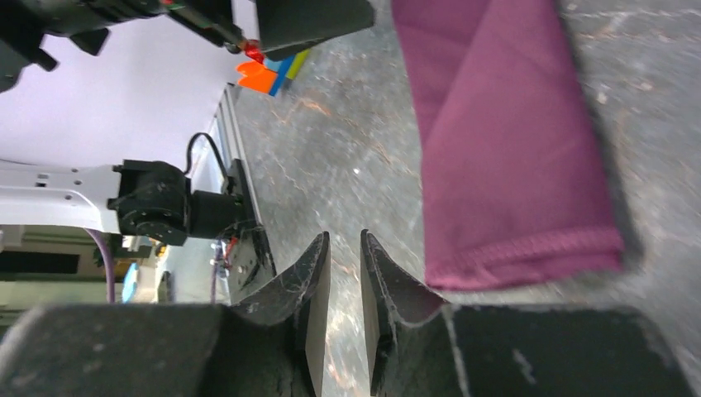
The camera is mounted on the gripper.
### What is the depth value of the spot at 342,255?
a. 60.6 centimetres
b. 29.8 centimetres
b

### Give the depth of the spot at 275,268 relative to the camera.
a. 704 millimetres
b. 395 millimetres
b

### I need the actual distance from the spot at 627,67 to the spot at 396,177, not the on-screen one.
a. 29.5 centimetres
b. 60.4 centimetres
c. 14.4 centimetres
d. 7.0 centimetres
c

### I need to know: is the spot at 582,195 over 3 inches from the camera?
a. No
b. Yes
b

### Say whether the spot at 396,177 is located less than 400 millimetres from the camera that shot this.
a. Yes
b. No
a

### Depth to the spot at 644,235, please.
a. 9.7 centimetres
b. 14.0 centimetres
b

